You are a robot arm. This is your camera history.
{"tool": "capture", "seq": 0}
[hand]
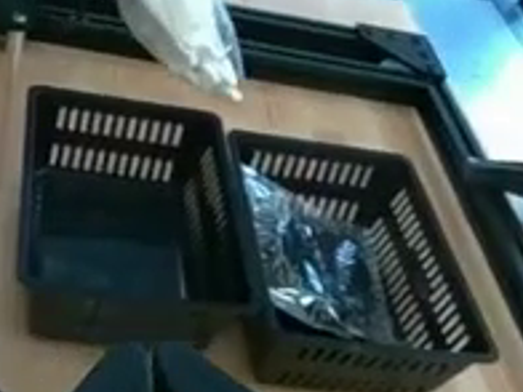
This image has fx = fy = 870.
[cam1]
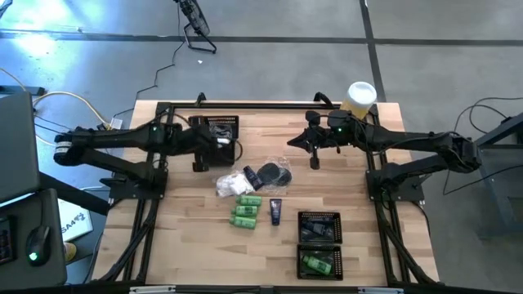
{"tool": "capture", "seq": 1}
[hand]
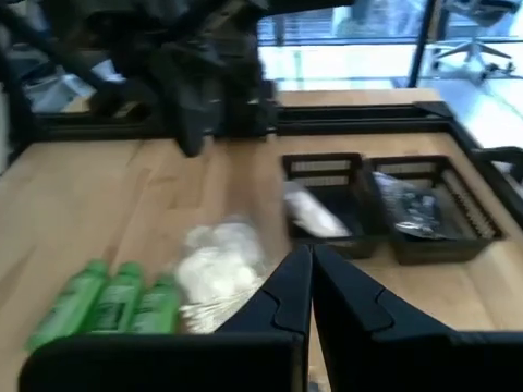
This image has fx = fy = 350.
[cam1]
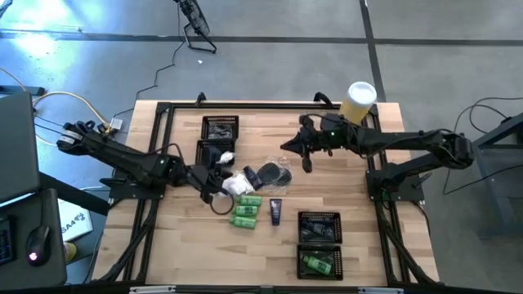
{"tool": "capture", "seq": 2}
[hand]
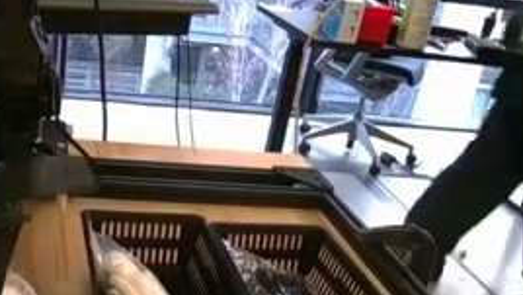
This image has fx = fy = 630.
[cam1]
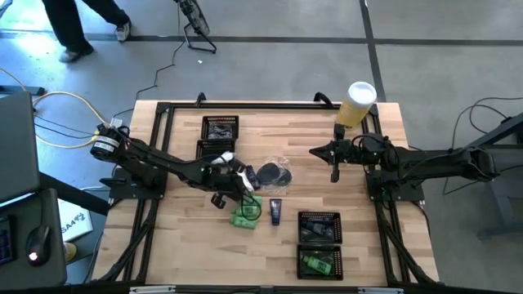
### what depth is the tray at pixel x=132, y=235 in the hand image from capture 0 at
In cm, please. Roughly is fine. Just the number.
49

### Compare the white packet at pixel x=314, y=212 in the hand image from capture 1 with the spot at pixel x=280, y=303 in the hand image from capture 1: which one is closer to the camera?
spot at pixel x=280, y=303 in the hand image from capture 1

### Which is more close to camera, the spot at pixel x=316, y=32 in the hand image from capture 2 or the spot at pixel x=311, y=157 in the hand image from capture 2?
spot at pixel x=316, y=32 in the hand image from capture 2

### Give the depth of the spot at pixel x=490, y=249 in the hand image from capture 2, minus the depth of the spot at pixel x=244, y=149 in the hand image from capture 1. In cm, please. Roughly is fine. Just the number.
235

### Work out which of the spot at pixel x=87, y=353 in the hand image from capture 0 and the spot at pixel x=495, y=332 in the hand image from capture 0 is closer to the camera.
spot at pixel x=87, y=353 in the hand image from capture 0

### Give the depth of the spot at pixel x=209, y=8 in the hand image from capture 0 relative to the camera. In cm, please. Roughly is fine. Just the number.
32

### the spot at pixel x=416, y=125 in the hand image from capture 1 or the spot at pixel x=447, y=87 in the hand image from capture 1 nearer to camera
spot at pixel x=416, y=125 in the hand image from capture 1

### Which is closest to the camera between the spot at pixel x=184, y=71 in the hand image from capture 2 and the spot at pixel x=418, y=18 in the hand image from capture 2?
spot at pixel x=418, y=18 in the hand image from capture 2

